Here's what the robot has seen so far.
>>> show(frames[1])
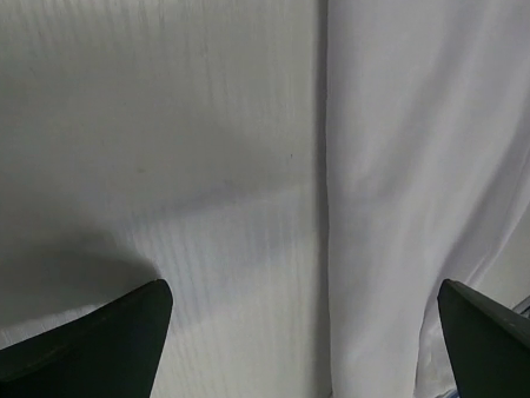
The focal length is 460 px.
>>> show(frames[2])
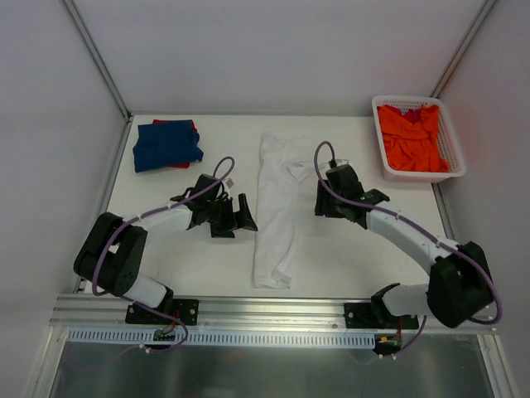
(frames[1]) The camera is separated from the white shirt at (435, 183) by 19.9cm.
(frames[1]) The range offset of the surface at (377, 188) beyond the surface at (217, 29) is 5.1cm.
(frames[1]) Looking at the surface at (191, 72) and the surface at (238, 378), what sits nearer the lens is the surface at (191, 72).
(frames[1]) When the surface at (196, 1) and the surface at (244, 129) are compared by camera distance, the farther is the surface at (244, 129).
